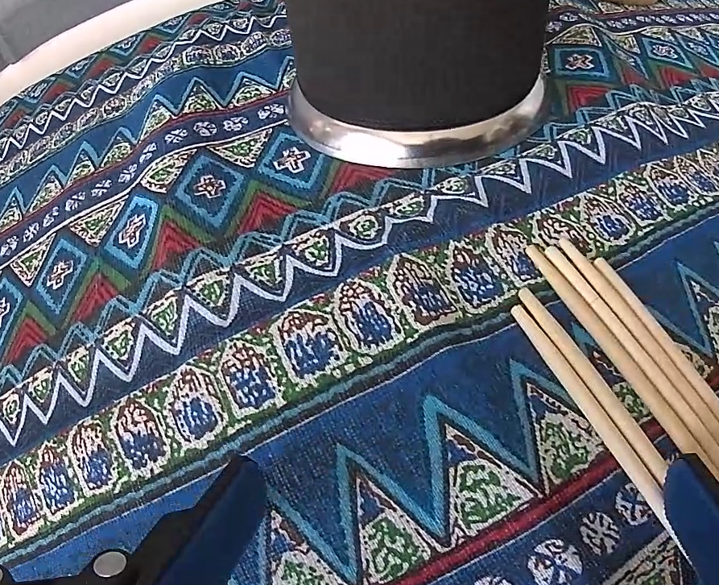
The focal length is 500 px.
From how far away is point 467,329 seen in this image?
0.451 ft

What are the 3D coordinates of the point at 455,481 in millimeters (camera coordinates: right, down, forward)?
(22, 46, 114)

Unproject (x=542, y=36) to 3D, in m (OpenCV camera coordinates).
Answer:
(0.069, -0.105, 0.173)

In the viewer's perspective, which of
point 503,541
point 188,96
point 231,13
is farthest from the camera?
point 231,13

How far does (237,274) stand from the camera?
0.16 m

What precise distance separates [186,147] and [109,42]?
313mm

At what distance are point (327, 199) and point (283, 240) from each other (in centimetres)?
2.3

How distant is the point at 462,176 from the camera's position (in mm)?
173

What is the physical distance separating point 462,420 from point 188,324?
0.09 m

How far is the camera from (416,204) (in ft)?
0.55

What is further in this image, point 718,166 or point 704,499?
point 718,166

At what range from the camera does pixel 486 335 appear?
136 mm

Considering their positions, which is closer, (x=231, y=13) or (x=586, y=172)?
(x=586, y=172)

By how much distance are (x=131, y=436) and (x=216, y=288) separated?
54mm

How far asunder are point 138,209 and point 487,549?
177 mm

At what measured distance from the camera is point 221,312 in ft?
0.51

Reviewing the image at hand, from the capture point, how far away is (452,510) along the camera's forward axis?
11.0cm

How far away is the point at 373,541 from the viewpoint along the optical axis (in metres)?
0.11

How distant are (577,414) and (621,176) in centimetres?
9.9

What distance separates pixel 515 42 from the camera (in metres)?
0.16

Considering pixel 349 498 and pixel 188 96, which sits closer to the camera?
pixel 349 498

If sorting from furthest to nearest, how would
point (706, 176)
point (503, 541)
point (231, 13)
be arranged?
point (231, 13)
point (706, 176)
point (503, 541)

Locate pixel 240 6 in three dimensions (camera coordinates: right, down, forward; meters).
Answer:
(-0.094, -0.201, 0.305)
